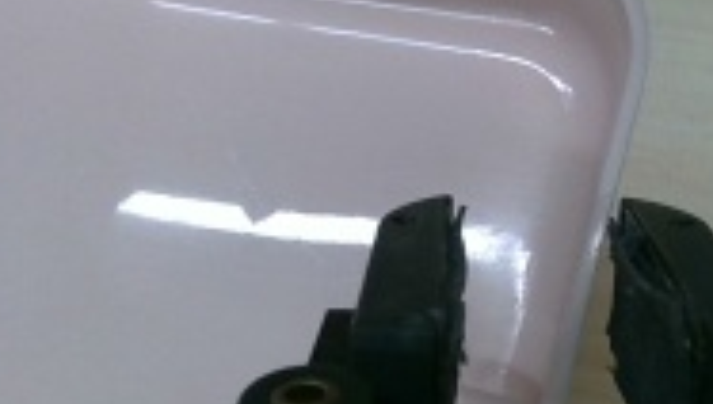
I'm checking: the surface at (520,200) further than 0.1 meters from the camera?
yes
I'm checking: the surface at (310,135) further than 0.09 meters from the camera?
yes
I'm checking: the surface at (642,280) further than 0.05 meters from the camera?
yes
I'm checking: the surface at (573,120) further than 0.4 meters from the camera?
no
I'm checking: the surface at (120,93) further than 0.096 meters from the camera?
yes
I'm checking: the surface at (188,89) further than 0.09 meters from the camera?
yes
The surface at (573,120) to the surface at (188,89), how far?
around 0.089 meters
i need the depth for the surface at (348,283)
around 0.181 meters
